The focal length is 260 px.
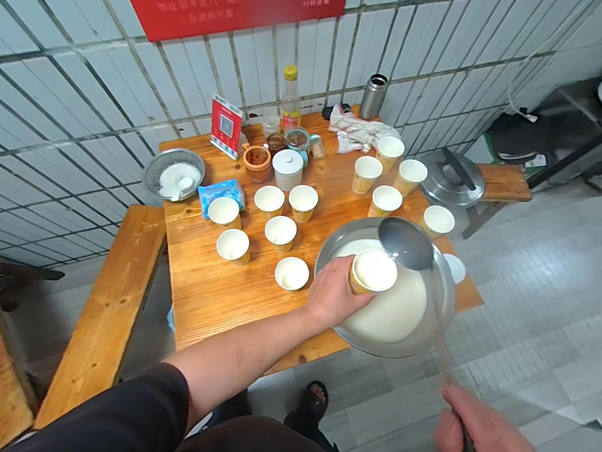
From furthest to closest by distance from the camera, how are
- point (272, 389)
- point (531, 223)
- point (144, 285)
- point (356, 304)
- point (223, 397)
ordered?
point (531, 223) > point (272, 389) > point (144, 285) > point (356, 304) > point (223, 397)

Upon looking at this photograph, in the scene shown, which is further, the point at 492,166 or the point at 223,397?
the point at 492,166

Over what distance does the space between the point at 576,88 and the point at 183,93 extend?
1.59 meters

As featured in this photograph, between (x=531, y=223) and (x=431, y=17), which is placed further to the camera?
(x=531, y=223)

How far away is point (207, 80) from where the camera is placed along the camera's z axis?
76.2cm

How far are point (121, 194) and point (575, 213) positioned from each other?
250.6cm

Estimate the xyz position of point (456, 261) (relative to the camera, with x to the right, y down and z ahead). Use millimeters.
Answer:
(420, 96, 697)

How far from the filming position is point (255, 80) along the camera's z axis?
2.617 feet

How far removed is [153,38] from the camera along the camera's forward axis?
2.083ft

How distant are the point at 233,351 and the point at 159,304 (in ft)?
3.48

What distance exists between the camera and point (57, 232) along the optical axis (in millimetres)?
1105

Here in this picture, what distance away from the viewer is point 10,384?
2.772 feet

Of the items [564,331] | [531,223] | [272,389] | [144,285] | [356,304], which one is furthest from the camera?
[531,223]

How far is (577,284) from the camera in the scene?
137.9cm

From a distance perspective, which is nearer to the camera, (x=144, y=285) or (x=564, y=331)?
(x=144, y=285)

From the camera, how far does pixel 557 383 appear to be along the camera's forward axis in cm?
120.6

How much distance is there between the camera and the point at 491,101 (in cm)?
115.2

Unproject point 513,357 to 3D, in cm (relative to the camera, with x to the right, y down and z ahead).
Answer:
(103.2, 63.8, 125.4)

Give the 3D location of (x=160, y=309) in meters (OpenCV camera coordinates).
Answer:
(-0.667, 0.397, 1.228)

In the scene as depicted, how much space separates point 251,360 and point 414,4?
3.200ft

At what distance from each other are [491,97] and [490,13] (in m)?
0.41

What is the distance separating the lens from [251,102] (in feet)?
2.78

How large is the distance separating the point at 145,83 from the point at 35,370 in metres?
1.45
